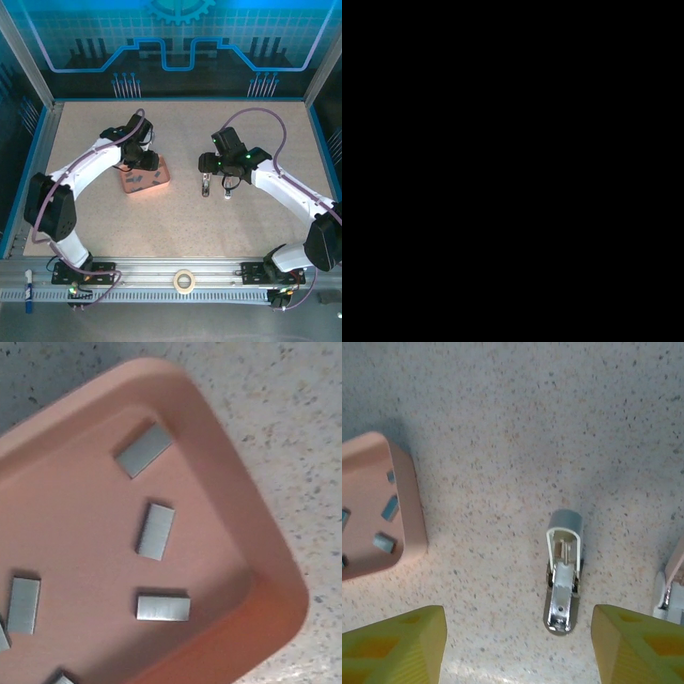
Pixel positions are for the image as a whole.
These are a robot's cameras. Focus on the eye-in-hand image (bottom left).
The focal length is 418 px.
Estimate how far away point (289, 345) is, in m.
0.202
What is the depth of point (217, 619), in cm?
21.2
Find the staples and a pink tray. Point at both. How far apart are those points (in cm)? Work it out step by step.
Staples: at (164, 606), depth ≈ 20.2 cm
Pink tray: at (271, 621), depth ≈ 19.2 cm
Gap in the image plane ≈ 5.0 cm
Depth gap = 20.2 − 19.2 = 1.0 cm
Distance = √(gap in the image plane² + depth gap²) = √(5.0² + 1.0²) = 5.1 cm
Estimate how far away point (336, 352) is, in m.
0.207
